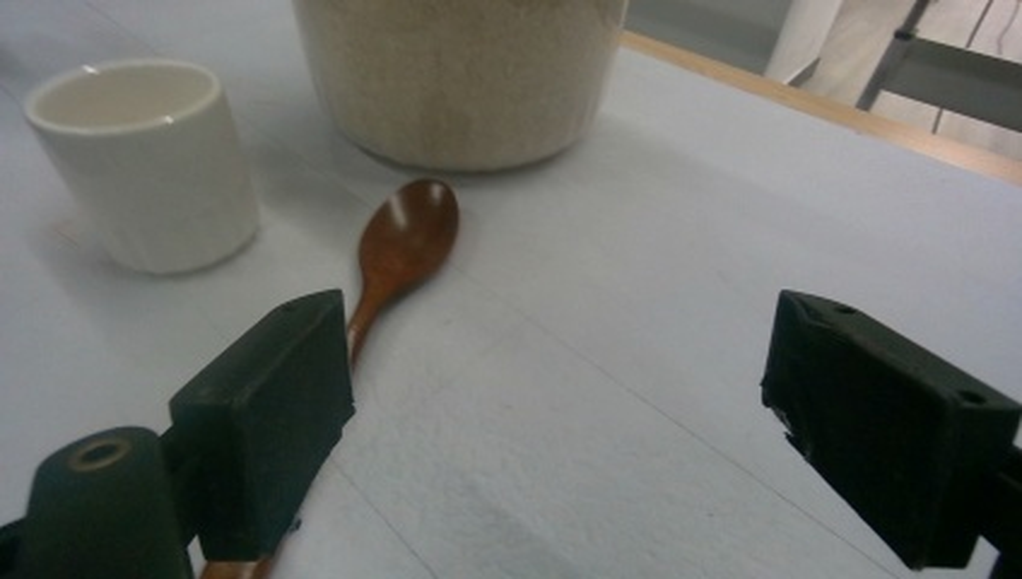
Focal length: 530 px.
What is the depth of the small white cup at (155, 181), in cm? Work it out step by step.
Real span ≈ 8.7 cm
Edges: (108, 64), (190, 268)
Span in pixels = √((190 - 108)² + (268 - 64)²) = 220 px
Distance from the camera = focal length · real span / span in pixels = 530 · 8.7 / 220 = 21.0 cm
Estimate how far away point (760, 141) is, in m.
0.343
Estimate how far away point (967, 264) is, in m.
0.265
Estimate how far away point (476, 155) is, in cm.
26.6
